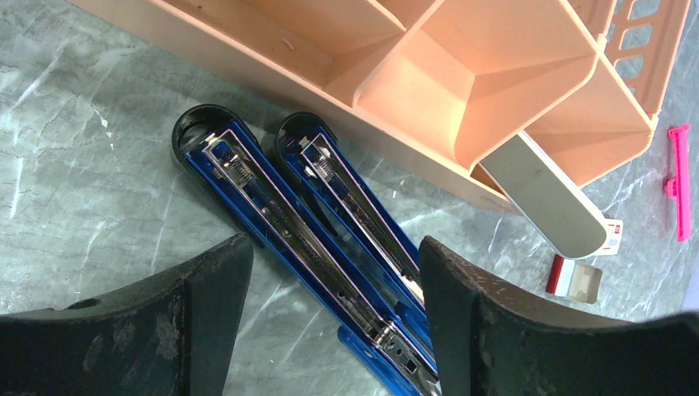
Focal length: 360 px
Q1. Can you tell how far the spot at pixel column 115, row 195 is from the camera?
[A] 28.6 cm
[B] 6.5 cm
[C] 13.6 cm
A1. C

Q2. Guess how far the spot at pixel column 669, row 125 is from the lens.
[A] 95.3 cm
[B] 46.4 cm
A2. B

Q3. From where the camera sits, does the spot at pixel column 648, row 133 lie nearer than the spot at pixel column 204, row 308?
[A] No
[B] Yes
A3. A

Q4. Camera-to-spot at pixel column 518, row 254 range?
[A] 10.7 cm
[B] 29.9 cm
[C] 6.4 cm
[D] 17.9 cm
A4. B

